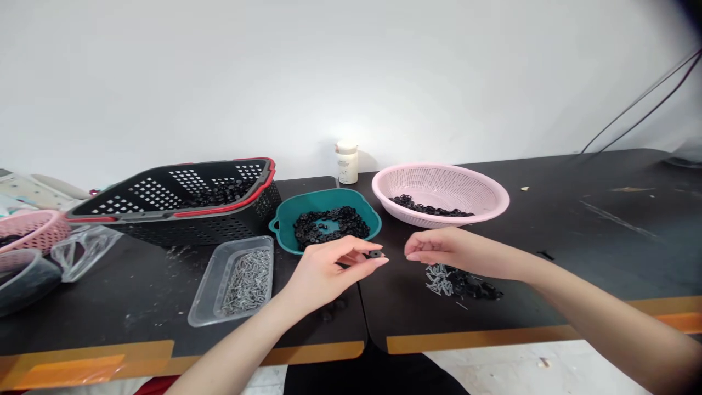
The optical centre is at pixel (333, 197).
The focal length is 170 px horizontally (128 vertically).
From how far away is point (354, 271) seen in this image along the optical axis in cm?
18.9

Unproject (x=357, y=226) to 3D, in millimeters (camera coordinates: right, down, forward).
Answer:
(56, 89, 409)

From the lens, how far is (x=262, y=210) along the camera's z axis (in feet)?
1.29

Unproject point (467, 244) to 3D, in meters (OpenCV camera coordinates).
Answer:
(0.154, 0.071, 0.202)

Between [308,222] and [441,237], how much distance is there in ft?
1.03

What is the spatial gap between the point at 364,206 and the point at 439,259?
0.22 meters

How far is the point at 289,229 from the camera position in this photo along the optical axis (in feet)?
1.34

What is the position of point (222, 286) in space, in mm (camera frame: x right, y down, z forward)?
(-206, 217, 324)

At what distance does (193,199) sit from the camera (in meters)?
0.52

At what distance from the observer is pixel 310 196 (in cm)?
46.3

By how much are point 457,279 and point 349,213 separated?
0.27 m

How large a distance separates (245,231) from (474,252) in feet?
1.34

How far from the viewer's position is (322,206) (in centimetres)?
48.2

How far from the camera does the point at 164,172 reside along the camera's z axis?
1.578 feet

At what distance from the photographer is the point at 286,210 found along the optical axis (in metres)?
0.43

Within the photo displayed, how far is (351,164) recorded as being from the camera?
54.6 cm
